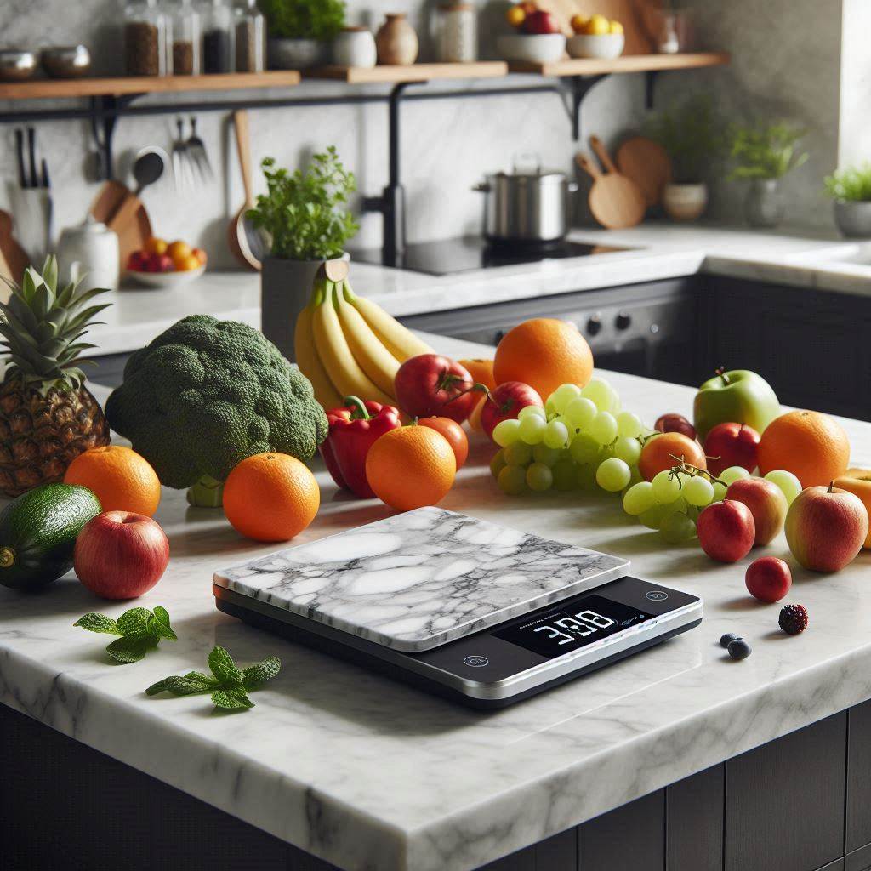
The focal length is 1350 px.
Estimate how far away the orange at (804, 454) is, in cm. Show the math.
Endpoints: (758, 449), (850, 449)
Physical size ≈ 10.5 cm
Size in the image = 850 - 758 = 92 px
Distance from the camera = focal length × physical size / size in the image = 1350 × 10.5 / 92 = 154.1 cm
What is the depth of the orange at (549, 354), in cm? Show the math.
Endpoints: (493, 361), (593, 361)
Physical size ≈ 13.6 cm
Size in the image = 593 - 493 = 100 px
Distance from the camera = focal length × physical size / size in the image = 1350 × 13.6 / 100 = 183.6 cm
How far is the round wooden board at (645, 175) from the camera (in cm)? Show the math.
Endpoints: (618, 144), (661, 199)
Physical size ≈ 24.0 cm
Size in the image = √((661 - 618)² + (199 - 144)²) = 70 px
Distance from the camera = focal length × physical size / size in the image = 1350 × 24.0 / 70 = 462.9 cm
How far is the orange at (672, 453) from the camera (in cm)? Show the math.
Endpoints: (638, 464), (704, 451)
Physical size ≈ 7.6 cm
Size in the image = √((704 - 638)² + (464 - 451)²) = 67 px
Distance from the camera = focal length × physical size / size in the image = 1350 × 7.6 / 67 = 153.1 cm
